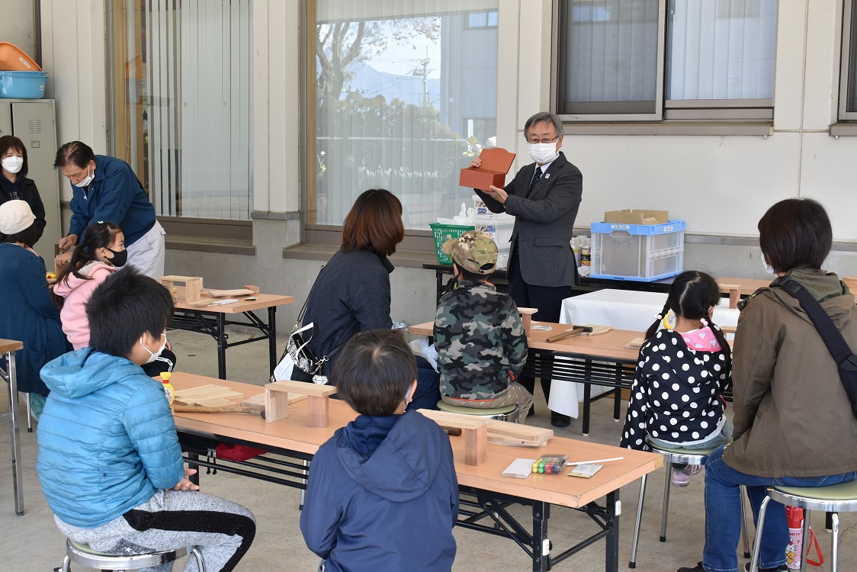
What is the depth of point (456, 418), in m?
2.453
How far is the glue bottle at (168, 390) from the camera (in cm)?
296.5
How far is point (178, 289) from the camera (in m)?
5.156
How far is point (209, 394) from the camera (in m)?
3.109
